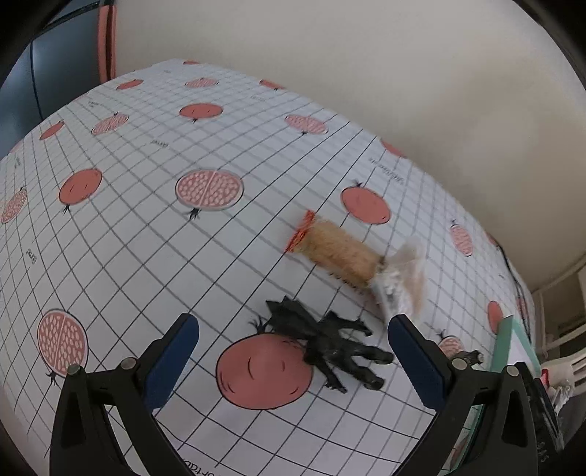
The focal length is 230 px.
Operator: What's the distance to the spot at (355, 128) from the camera position? A rough figure will do.
Robot: 37 cm.
Operator: Is distance camera to the spot at (365, 375) smaller than 40 cm? Return a boolean.
Robot: True
Operator: Please report the distance between the lens and the spot at (314, 394). A rough figure will do.
Robot: 15 cm.
Operator: Can you estimate how far the spot at (153, 357) is from the spot at (355, 128)? A rough figure will do.
Robot: 44 cm.
Operator: Which is farther from the spot the photo was taken from, the spot at (282, 315) or the spot at (149, 110)?
Robot: The spot at (149, 110).
Operator: What's the distance to the spot at (282, 152) from the camera position? A rough figure will do.
Robot: 27 cm.
Operator: At what distance from the camera does the spot at (153, 357) appear? A rough figure will do.
Robot: 6 cm.
